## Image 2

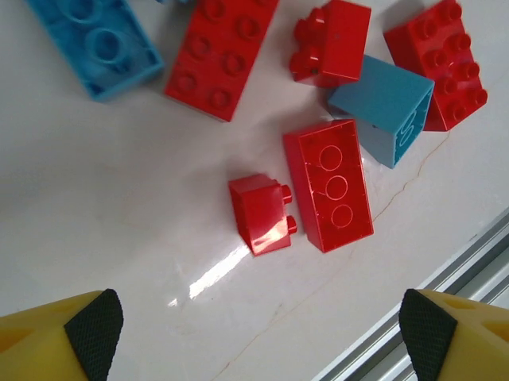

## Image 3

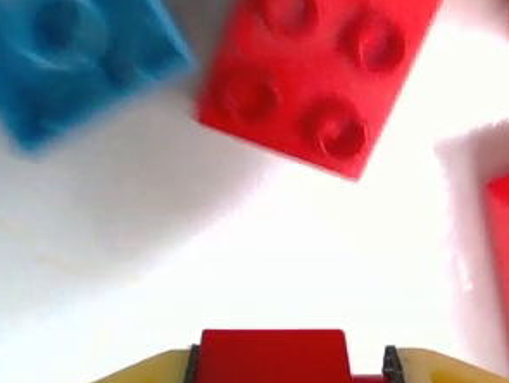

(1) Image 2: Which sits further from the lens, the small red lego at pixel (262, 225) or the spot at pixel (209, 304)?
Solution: the spot at pixel (209, 304)
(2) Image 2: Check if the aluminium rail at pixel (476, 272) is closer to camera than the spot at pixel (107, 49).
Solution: no
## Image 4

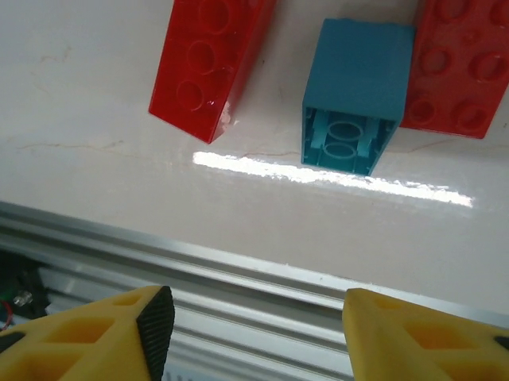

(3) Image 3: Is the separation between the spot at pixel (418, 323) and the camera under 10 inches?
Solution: yes
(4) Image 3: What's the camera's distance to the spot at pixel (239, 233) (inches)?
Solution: 5.6 inches
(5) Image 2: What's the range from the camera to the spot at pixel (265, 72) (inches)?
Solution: 6.3 inches
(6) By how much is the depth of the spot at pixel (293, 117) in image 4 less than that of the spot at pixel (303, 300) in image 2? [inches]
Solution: 2.0 inches
